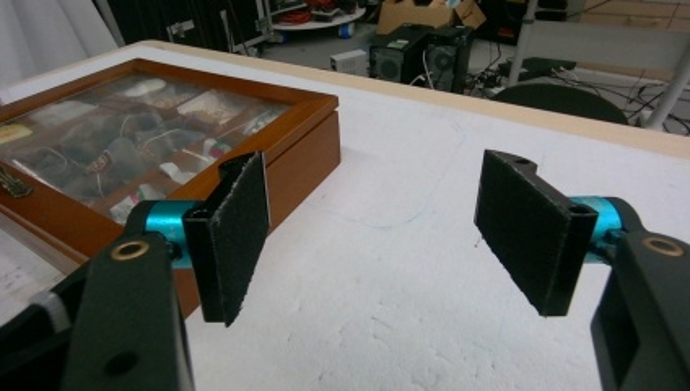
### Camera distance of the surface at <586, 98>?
The surface at <586, 98> appears at a camera distance of 88 cm.

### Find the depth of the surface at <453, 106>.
The surface at <453, 106> appears at a camera distance of 42 cm.

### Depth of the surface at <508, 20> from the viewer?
The distance between the lens and the surface at <508, 20> is 249 cm.

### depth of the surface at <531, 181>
From the lens, the surface at <531, 181> is about 8 cm away.

